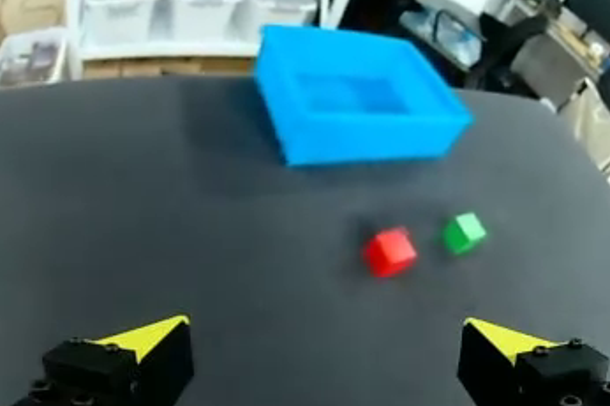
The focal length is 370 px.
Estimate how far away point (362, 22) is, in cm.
173.2
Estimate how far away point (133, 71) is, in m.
1.331
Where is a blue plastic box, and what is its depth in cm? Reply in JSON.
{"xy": [351, 97], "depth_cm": 48.6}
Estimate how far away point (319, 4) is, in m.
1.620
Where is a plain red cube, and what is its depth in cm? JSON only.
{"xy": [390, 253], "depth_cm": 31.2}
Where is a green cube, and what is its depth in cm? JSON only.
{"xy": [464, 232], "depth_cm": 36.2}
